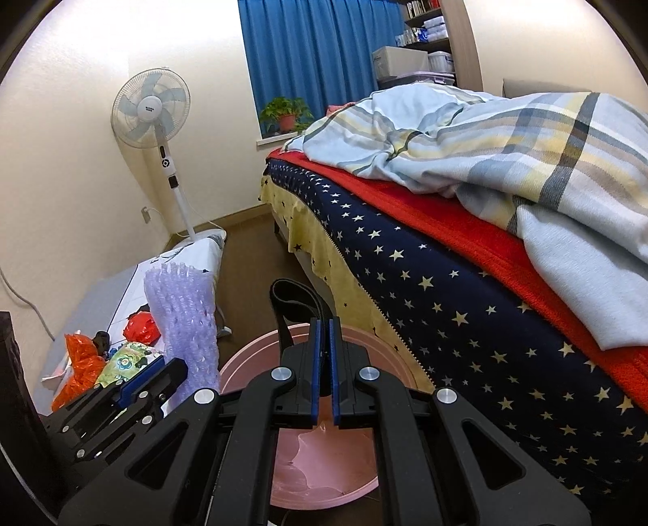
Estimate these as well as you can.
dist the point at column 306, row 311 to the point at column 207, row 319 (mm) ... 98
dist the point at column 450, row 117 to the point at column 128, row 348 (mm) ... 681
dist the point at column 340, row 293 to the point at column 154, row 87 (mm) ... 1301
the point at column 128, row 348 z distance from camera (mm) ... 255
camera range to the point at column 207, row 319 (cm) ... 18.2
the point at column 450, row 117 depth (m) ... 0.383
